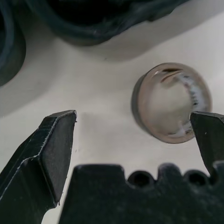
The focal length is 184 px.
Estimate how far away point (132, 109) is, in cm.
12.3
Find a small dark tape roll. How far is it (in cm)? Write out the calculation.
Pixel: (172, 103)
Edges: (150, 133), (192, 68)
Span in the image = sqrt((192 - 150)**2 + (133 - 68)**2) = 77 px
Real span ~ 5.3 cm
Depth = focal length * real span / span in the image = 184 * 5.3 / 77 = 12.7 cm
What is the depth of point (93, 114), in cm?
11.8
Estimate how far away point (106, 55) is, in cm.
12.1
